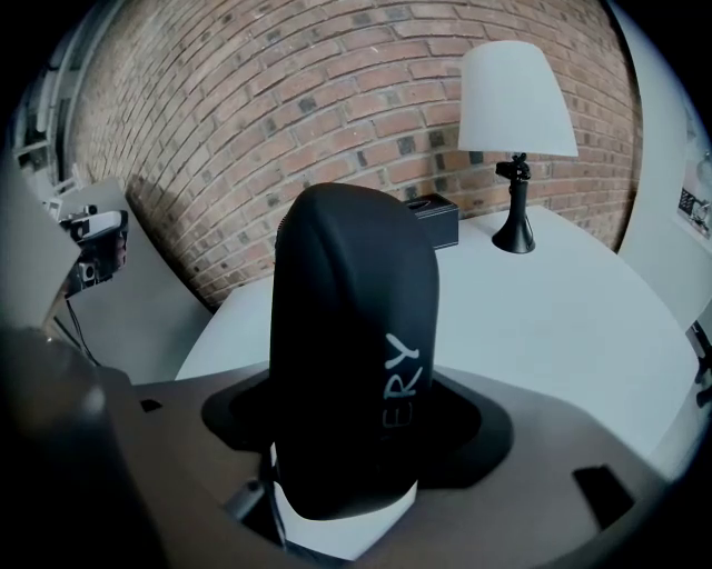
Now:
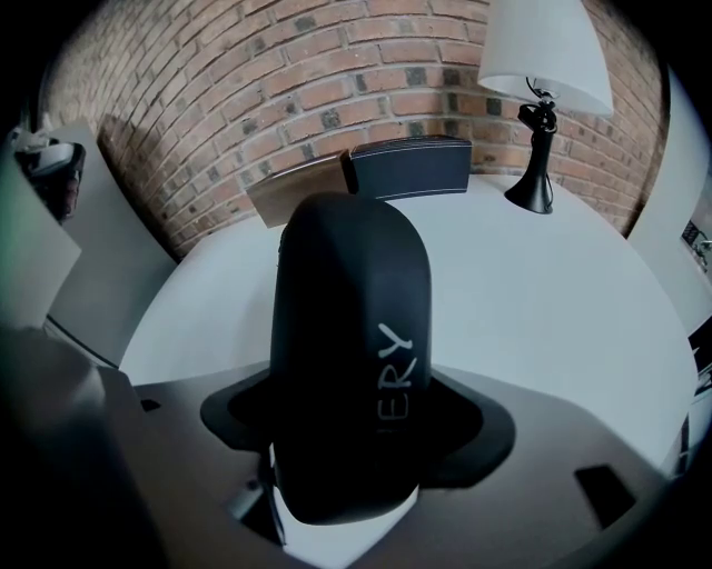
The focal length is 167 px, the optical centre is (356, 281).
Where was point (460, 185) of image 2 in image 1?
[452, 239]
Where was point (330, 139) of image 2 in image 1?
hidden
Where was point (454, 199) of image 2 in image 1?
[448, 252]
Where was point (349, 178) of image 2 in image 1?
hidden
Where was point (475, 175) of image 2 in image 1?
[467, 219]
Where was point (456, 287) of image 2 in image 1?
[449, 335]
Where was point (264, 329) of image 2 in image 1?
hidden
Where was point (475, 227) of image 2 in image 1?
[465, 279]
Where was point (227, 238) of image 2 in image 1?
[261, 293]
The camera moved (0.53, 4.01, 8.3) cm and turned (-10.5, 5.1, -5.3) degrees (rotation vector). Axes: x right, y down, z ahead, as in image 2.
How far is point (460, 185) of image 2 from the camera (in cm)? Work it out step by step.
Same point in image 1: (452, 239)
Lens distortion: too large to triangulate
Depth by eye ≈ 25.7 cm
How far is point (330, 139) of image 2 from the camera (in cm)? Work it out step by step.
Same point in image 1: hidden, so can't triangulate
Depth by eye ≈ 31.1 cm
